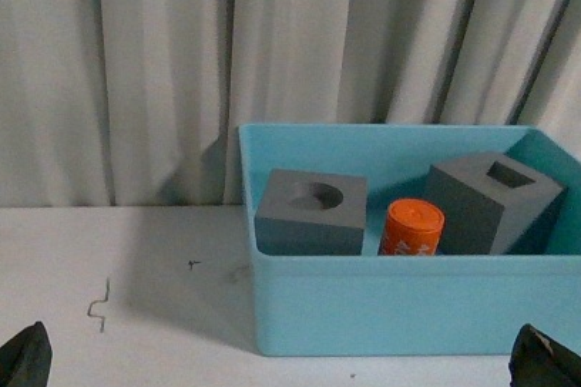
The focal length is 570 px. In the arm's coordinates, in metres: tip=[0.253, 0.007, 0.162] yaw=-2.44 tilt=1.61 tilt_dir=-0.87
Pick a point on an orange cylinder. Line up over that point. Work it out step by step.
Orange cylinder: pixel (412, 232)
Spot straight below the gripper: below the picture
Offset right in the picture: about 0.154 m
Offset up in the picture: about 0.317 m
Picture right, in the arm's axes = (cos(yaw), sin(yaw)) = (cos(-2.44), sin(-2.44)) = (-0.764, -0.645)
Picture up, in the arm's axes = (-sin(yaw), cos(yaw)) = (0.645, -0.764)
Move = offset right * picture right + offset up * picture up = 0.154 * (-0.764, -0.645) + 0.317 * (0.645, -0.764) = (0.087, -0.342) m
Target = tip + move = (0.253, 0.007) + (0.087, -0.342) = (0.340, -0.335) m
Distance to move = sqrt(0.087^2 + (-0.342)^2) = 0.353 m
Lined up already (within 0.02 m)? 0.353 >= 0.02, so no
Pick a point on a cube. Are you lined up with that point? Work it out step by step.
Cube: pixel (311, 214)
Spot straight below the gripper: below the picture
Offset right in the picture: about 0.071 m
Offset up in the picture: about 0.323 m
Picture right, in the arm's axes = (cos(yaw), sin(yaw)) = (cos(-2.44), sin(-2.44)) = (-0.764, -0.645)
Picture up, in the arm's axes = (-sin(yaw), cos(yaw)) = (0.645, -0.764)
Move = offset right * picture right + offset up * picture up = 0.071 * (-0.764, -0.645) + 0.323 * (0.645, -0.764) = (0.154, -0.293) m
Target = tip + move = (0.253, 0.007) + (0.154, -0.293) = (0.407, -0.286) m
Distance to move = sqrt(0.154^2 + (-0.293)^2) = 0.331 m
Lined up (within 0.02 m)? 0.331 >= 0.02, so no
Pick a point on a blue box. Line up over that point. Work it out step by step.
Blue box: pixel (323, 317)
Spot straight below the gripper: below the picture
Offset right in the picture: about 0.076 m
Offset up in the picture: about 0.253 m
Picture right, in the arm's axes = (cos(yaw), sin(yaw)) = (cos(-2.44), sin(-2.44)) = (-0.764, -0.645)
Picture up, in the arm's axes = (-sin(yaw), cos(yaw)) = (0.645, -0.764)
Move = offset right * picture right + offset up * picture up = 0.076 * (-0.764, -0.645) + 0.253 * (0.645, -0.764) = (0.105, -0.242) m
Target = tip + move = (0.253, 0.007) + (0.105, -0.242) = (0.358, -0.235) m
Distance to move = sqrt(0.105^2 + (-0.242)^2) = 0.264 m
Lined up already (within 0.02 m)? 0.264 >= 0.02, so no
